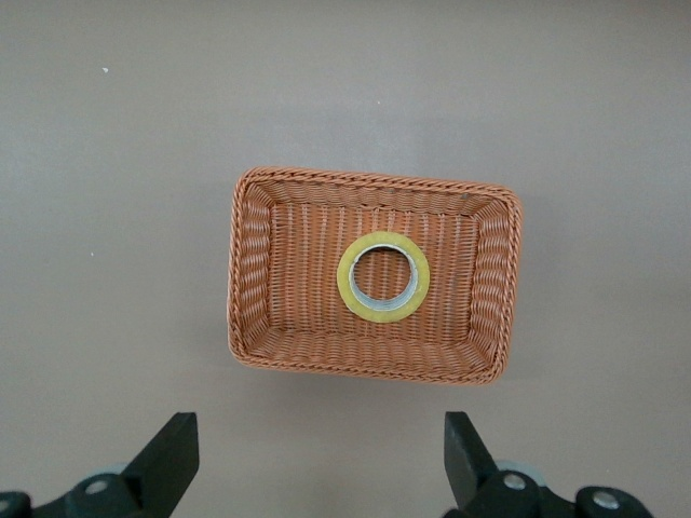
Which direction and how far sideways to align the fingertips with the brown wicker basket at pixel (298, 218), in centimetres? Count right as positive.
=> -5.7
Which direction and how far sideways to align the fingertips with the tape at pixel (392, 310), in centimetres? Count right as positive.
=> +6.3
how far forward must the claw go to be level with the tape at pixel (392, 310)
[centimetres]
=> 34.5
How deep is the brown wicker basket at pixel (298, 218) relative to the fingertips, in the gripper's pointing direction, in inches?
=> 15.7
